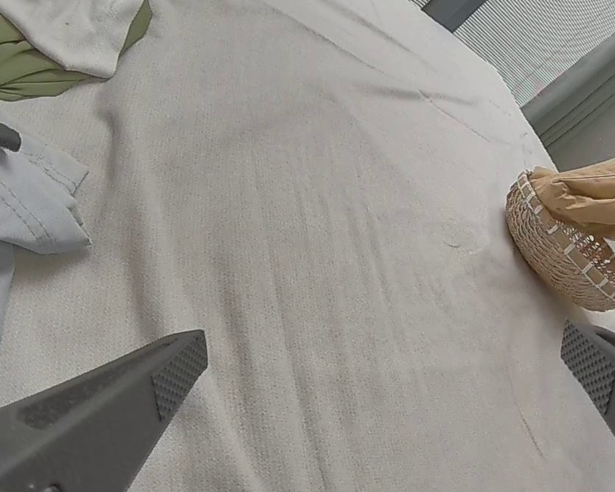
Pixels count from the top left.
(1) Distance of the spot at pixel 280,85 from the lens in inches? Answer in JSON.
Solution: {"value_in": 15.1}
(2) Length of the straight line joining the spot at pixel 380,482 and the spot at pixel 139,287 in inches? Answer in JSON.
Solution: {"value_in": 7.8}
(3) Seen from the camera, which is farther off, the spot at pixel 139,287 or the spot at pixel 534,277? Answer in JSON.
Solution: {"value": "spot at pixel 534,277"}
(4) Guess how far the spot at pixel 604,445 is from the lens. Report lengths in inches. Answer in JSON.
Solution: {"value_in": 16.4}
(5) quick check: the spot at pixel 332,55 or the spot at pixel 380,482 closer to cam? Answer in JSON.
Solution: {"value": "spot at pixel 380,482"}
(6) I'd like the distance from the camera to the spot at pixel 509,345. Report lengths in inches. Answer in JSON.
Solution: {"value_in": 16.0}
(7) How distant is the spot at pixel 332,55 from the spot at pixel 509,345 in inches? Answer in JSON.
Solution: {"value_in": 17.2}
